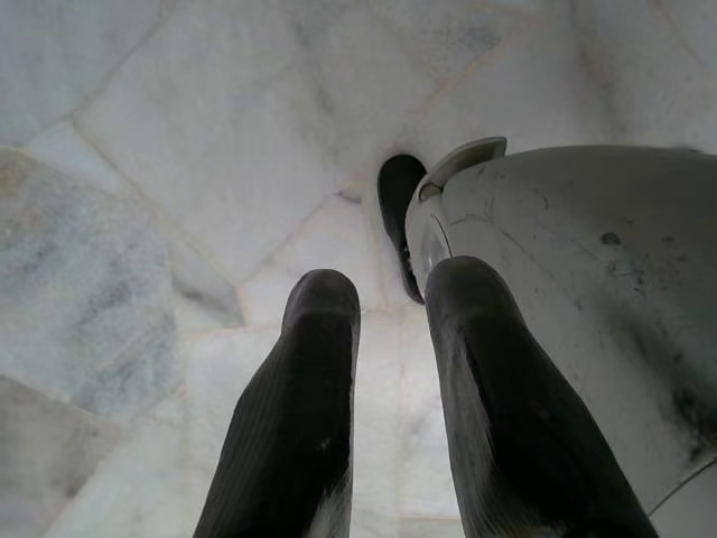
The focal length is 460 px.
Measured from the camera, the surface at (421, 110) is 58.2 cm away.
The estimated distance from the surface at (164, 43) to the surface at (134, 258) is 28.8 cm.
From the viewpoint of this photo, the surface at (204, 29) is 57.4 cm away.
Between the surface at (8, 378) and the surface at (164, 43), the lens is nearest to the surface at (164, 43).
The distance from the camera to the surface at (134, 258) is 62.9 cm.
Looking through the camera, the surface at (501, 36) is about 56.5 cm away.
